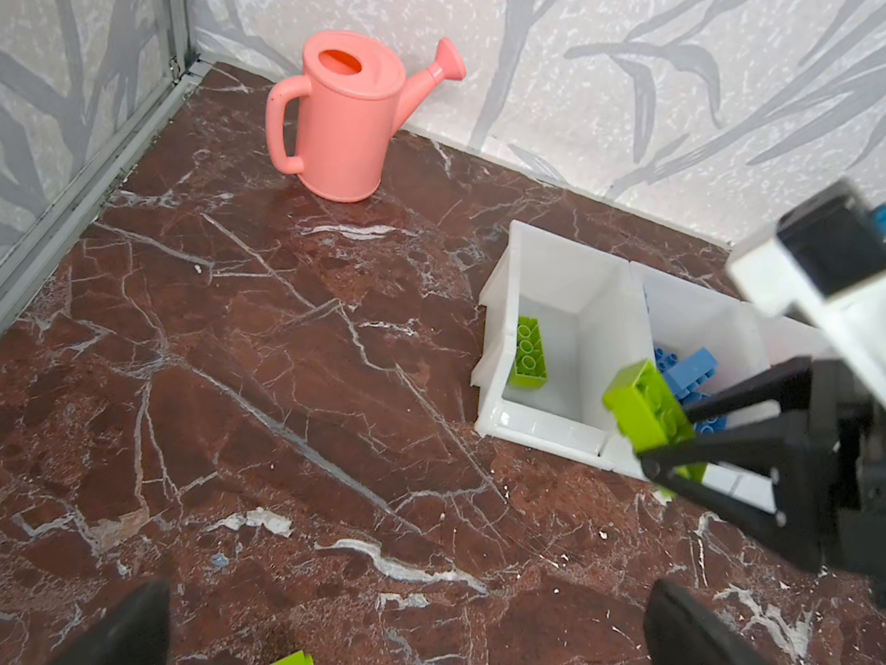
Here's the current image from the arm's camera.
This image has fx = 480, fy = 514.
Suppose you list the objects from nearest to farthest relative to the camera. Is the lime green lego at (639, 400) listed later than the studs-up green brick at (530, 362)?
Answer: no
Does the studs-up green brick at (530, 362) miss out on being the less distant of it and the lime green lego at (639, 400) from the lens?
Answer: yes
